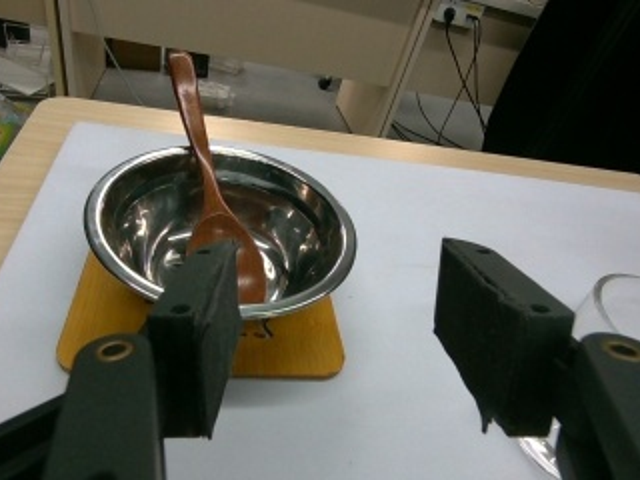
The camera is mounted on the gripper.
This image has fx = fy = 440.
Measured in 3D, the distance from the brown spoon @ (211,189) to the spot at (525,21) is 1774 mm.
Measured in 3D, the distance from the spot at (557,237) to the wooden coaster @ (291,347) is 292 mm.
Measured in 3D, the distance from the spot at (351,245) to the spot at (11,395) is 168 mm.
